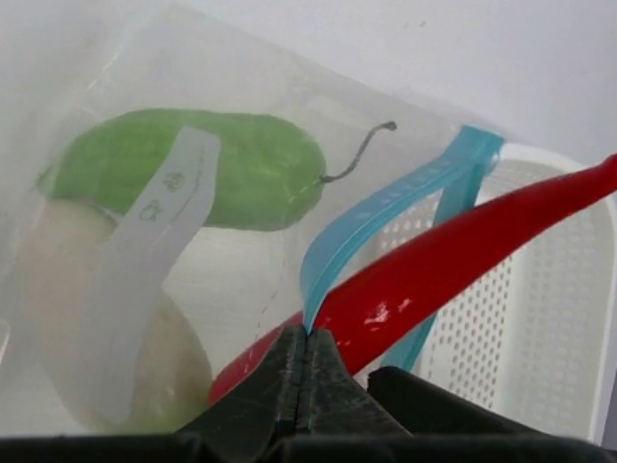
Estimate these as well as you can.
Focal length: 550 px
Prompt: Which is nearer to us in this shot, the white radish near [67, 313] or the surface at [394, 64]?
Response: white radish near [67, 313]

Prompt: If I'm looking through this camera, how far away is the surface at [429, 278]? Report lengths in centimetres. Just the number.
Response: 15.7

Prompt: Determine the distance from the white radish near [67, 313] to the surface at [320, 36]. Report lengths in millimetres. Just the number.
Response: 234

